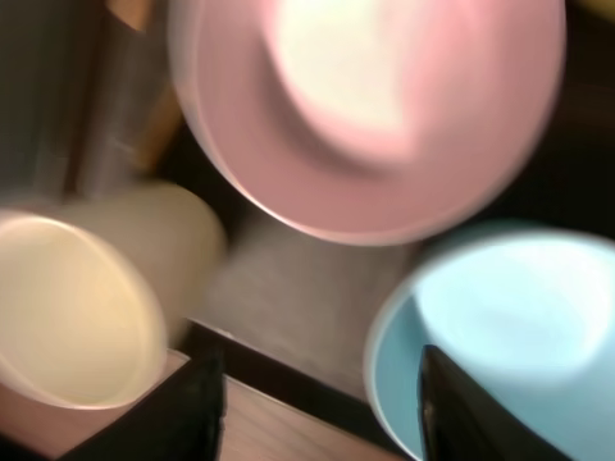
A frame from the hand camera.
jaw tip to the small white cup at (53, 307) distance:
118 millimetres
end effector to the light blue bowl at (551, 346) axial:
84 millimetres
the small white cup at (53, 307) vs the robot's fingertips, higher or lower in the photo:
higher
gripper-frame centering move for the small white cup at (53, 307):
left 100 millimetres, down 21 millimetres
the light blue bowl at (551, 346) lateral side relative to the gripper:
right
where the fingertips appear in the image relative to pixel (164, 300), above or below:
below
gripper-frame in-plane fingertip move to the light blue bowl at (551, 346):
right 111 millimetres, down 61 millimetres
